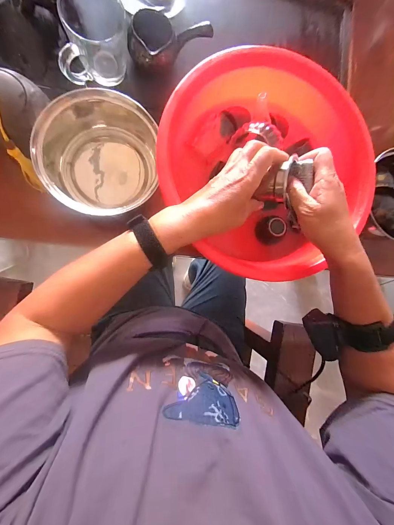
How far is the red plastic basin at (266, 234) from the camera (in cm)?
36.3
